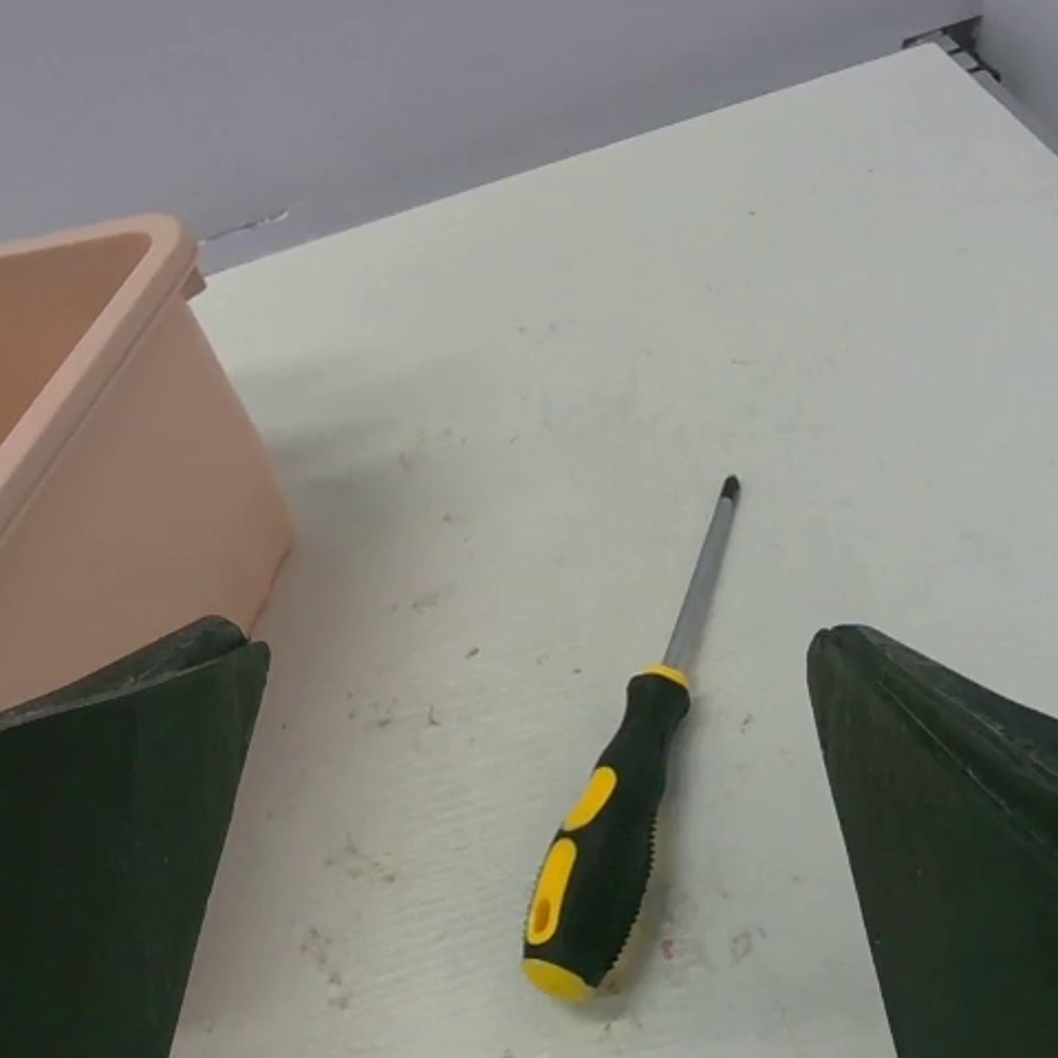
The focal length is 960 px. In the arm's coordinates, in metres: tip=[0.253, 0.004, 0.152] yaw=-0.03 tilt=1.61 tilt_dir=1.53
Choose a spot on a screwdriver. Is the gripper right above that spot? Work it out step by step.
Screwdriver: at (609, 823)
Where the gripper would land: (698, 964)
Error right in the picture ≈ -0.017 m
Error up in the picture ≈ 0.033 m
Picture right, in the arm's axes = (cos(yaw), sin(yaw)) = (cos(-0.03), sin(-0.03)) = (1.000, -0.030)
Picture up, in the arm's axes = (-sin(yaw), cos(yaw)) = (0.030, 1.000)
Move = error right × picture right + error up × picture up = -0.017 × (1.000, -0.030) + 0.033 × (0.030, 1.000) = (-0.016, 0.034) m
Target = tip + move = (0.253, 0.004) + (-0.016, 0.034) = (0.237, 0.038) m
Distance to move = √((-0.016)² + 0.034²) = 0.038 m
Lined up (within 0.02 m)? 0.038 ≥ 0.02, so no
